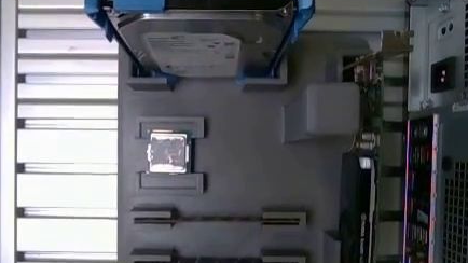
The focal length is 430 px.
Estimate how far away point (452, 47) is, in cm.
32.4
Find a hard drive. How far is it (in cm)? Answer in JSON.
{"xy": [189, 29], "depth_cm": 24.0}
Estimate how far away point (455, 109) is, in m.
0.29
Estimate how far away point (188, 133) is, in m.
0.36
